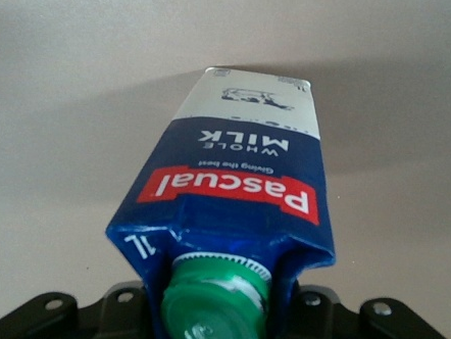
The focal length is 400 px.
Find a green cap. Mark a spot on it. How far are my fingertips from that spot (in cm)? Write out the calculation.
Where the fingertips would meet: pixel (228, 280), depth ~ 16.4 cm
Green cap: pixel (214, 312), depth ~ 10.7 cm
Forward = object depth - fingertip depth = 10.7 - 16.4 = -5.7 cm
Right of the fingertips ~ 0.0 cm
Down from the fingertips ~ -1.3 cm
Total distance = sqrt(forward**2 + right**2 + down**2) = sqrt((-5.7)**2 + 0.0**2 + (-1.3)**2) = 5.8 cm
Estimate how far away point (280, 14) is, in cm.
26.4
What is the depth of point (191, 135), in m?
0.161
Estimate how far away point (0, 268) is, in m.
0.352
